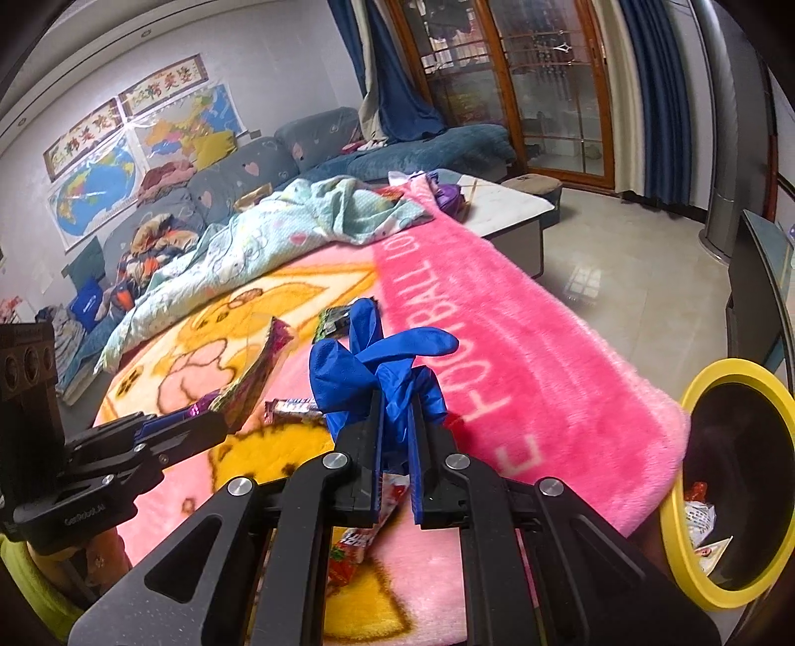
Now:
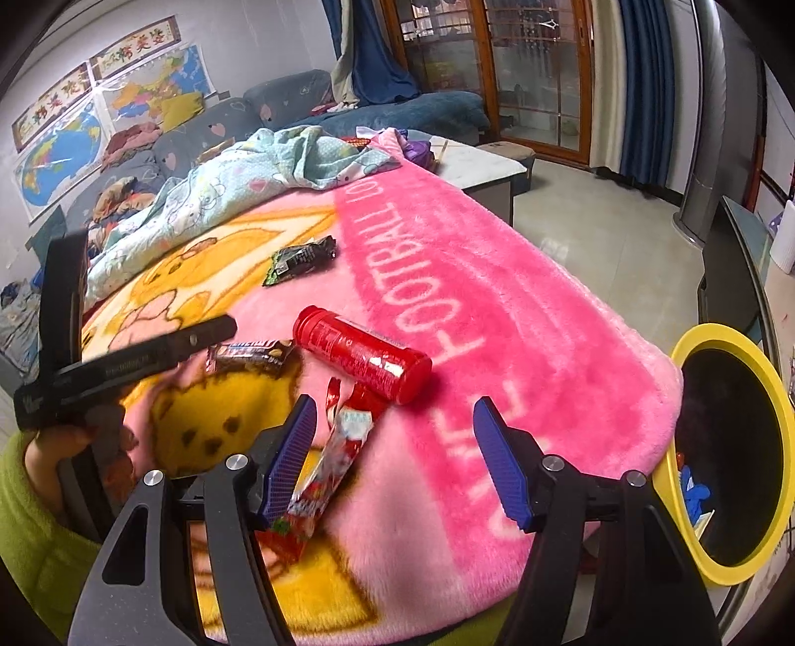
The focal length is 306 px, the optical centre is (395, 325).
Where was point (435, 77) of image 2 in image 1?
[459, 110]
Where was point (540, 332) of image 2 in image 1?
[559, 389]
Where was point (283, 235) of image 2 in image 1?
[327, 292]
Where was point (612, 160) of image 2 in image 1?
[636, 182]
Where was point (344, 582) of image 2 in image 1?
[386, 599]
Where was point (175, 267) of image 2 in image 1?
[222, 316]
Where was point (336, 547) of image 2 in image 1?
[381, 572]
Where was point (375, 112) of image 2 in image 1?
[405, 150]
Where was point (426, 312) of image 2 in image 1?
[461, 373]
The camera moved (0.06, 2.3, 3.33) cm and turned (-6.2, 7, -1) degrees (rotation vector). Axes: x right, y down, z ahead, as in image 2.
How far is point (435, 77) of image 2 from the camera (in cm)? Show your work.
Match in image 1: (459, 110)
Lens distortion: too large to triangulate
Estimated depth ~ 195.3 cm
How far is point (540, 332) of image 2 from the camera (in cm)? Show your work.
Match in image 1: (559, 389)
Lens distortion: too large to triangulate
Estimated depth ~ 19.0 cm
